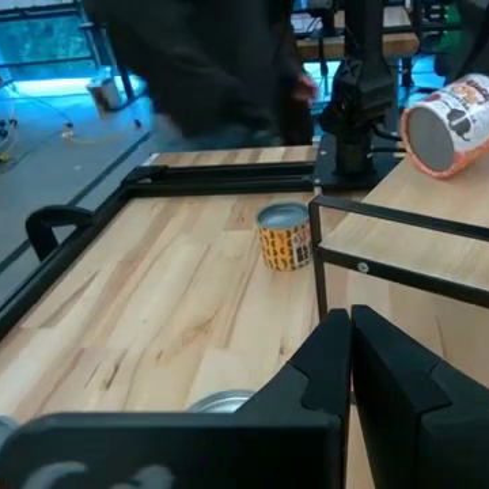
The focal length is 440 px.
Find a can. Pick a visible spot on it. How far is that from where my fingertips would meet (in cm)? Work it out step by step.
Where the fingertips would meet: at (346, 325), depth ≈ 11.0 cm
Can: at (457, 124), depth ≈ 30.6 cm
Forward = object depth − fingertip depth = 30.6 − 11.0 = 19.6 cm
Right of the fingertips ≈ 9.5 cm
Down from the fingertips ≈ -10.6 cm
Total distance = √(forward² + right² + down²) = √(19.6² + 9.5² + (-10.6)²) = 24.2 cm
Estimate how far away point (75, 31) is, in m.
3.917
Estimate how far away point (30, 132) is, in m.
3.578
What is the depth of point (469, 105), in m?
0.312
